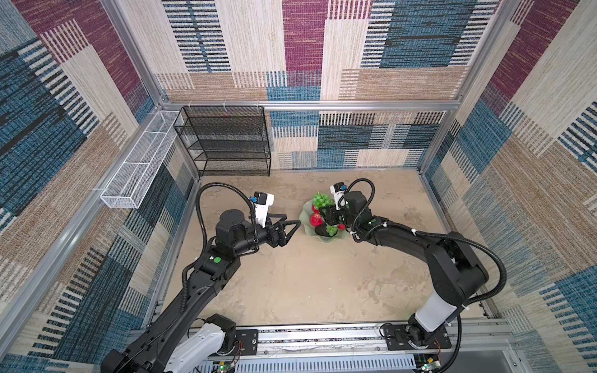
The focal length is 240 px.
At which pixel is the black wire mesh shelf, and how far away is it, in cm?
(217, 140), 112.5 cm
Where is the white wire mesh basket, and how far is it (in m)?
(127, 188), 0.715 m
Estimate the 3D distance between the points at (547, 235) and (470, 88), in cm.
58.6
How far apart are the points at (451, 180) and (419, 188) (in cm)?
15.1
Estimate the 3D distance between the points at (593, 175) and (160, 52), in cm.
126.0
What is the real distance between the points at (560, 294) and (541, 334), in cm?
15.5
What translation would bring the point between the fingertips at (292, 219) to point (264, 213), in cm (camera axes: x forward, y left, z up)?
-8.0, 7.2, 2.5
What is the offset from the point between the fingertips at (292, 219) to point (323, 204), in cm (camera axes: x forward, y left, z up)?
18.3, -10.9, 3.8
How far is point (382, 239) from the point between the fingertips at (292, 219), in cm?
26.2
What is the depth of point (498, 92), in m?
0.784
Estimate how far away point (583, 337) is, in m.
0.565
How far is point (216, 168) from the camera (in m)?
1.245
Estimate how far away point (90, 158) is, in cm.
64.1
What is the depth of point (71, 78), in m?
0.587
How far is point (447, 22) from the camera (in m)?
0.763
